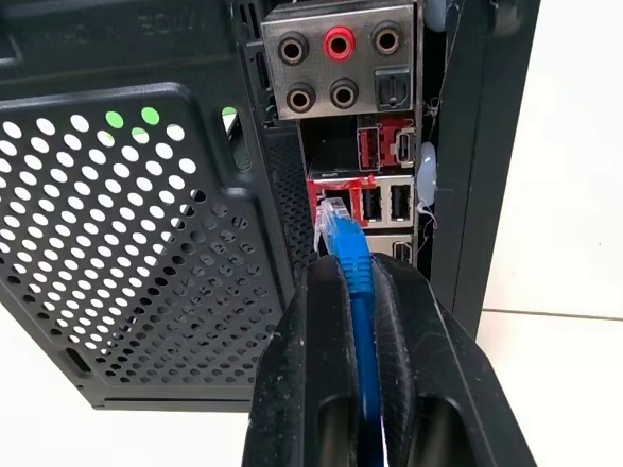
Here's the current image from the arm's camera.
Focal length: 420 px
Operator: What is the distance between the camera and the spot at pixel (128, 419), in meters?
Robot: I'd estimate 0.220 meters.
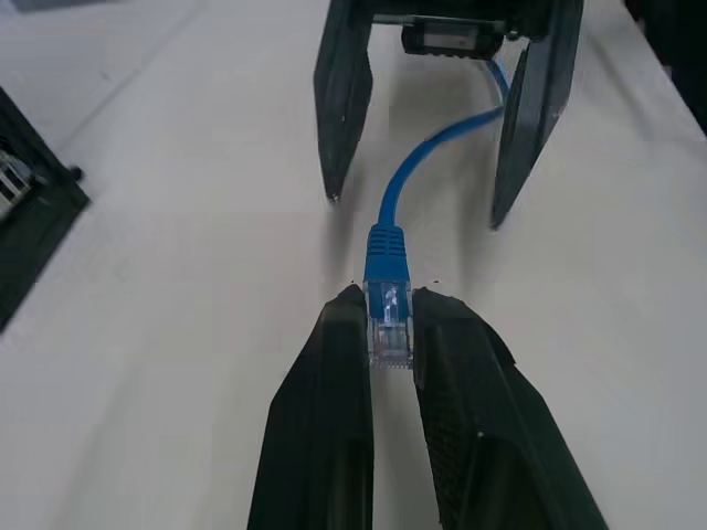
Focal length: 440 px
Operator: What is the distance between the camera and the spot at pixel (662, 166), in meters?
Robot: I'd estimate 0.202 meters.
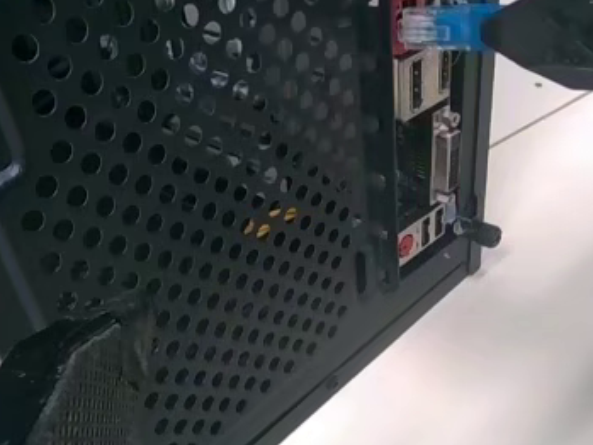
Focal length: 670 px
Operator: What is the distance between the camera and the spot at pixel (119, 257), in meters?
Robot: I'd estimate 0.152 meters.
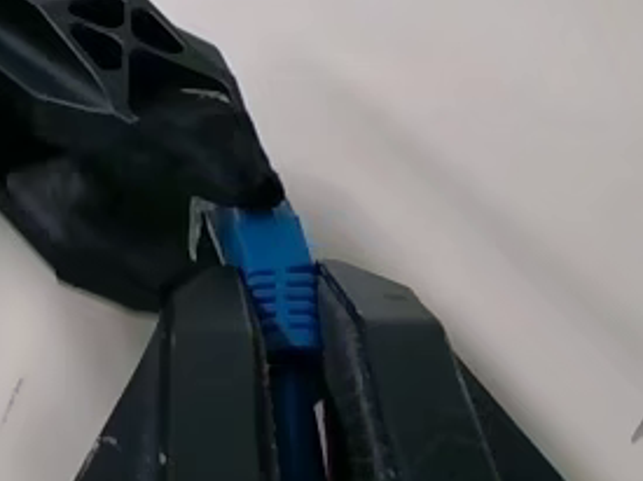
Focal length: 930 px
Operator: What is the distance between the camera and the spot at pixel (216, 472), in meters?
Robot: I'd estimate 0.064 meters.
